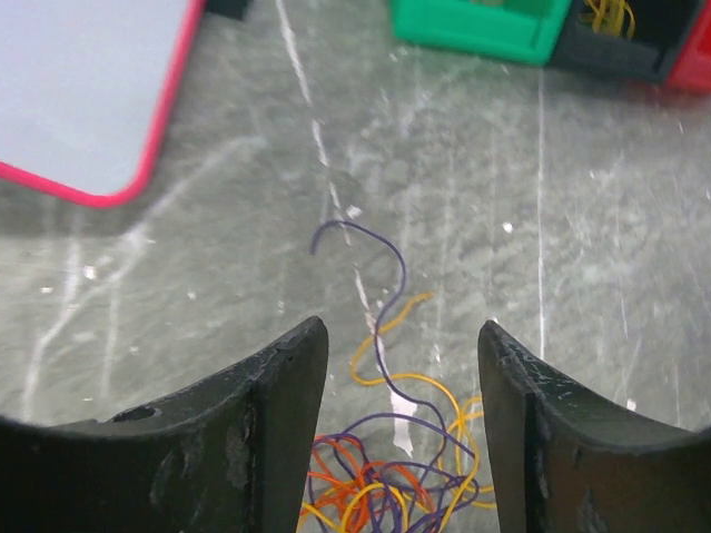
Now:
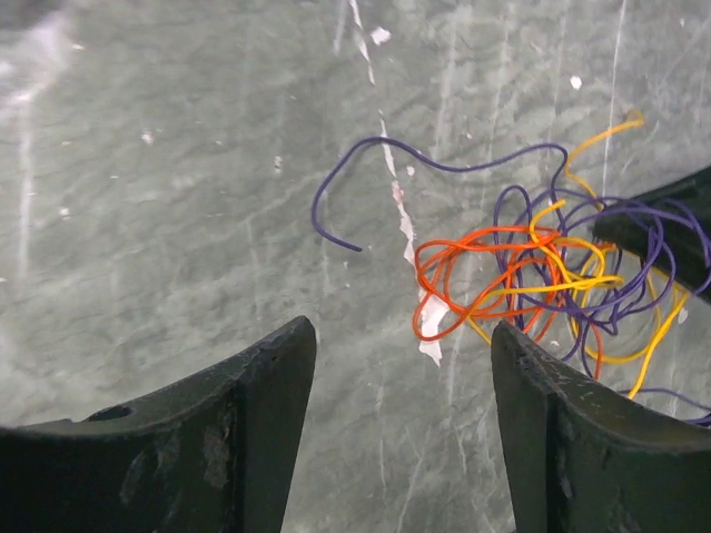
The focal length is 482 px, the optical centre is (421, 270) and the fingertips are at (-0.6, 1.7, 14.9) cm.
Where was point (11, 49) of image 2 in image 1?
[112, 247]
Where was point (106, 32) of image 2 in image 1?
[170, 231]
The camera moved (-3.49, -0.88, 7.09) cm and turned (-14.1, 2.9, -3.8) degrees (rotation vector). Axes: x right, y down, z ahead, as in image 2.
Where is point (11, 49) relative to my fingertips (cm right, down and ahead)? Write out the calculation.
In image 1: (112, 247)
Lens distortion: small
Corrected for the turn = (112, 247) rotated by (14.1, -2.9, 3.8) degrees = (66, 97)
Disparity in x = 66 - 11 = 55 px
Pixels from centre = 66 - 421 = -355 px
Depth = (focal length * move right - pixels from centre * move ahead) / disparity = (482 * (-3.49) - (-355) * 7.09) / 55 = (-1682.18 - (-2516.95)) / 55 = 834.77 / 55 = 15.2 cm
Right of the camera: about -13.1 cm
Down from the camera: about -7.1 cm
From the fingertips = (right, down, depth) - fingertips = (-13.1, -7.1, 15.2) - (-0.6, 1.7, 14.9) = (-12.5, -8.8, 0.3) cm
Would the fingertips close on that exact spot? no
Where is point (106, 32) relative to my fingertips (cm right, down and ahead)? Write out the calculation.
In image 1: (170, 231)
Lens distortion: small
Corrected for the turn = (170, 231) rotated by (14.1, -2.9, 3.8) degrees = (130, 84)
Disparity in y = 84 - 32 = 52 px
Pixels from centre = 84 - 270 = -186 px
Depth = (focal length * move down - pixels from centre * move ahead) / disparity = (482 * (-0.88) - (-186) * 7.09) / 52 = (-424.16 - (-1318.74)) / 52 = 894.58 / 52 = 17.2 cm
Right of the camera: about -11.4 cm
Down from the camera: about -8.6 cm
From the fingertips = (right, down, depth) - fingertips = (-11.4, -8.6, 17.2) - (-0.6, 1.7, 14.9) = (-10.8, -10.3, 2.3) cm
Would the fingertips close on that exact spot? no
